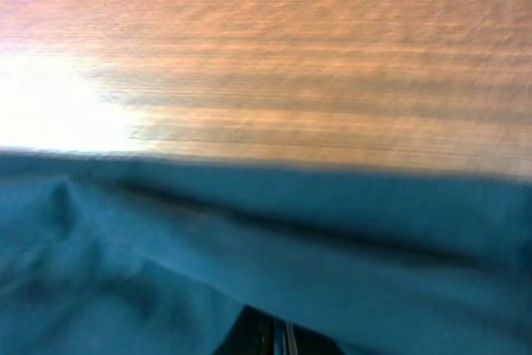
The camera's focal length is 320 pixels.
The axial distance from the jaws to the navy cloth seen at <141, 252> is 2.2cm.
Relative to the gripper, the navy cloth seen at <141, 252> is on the left.
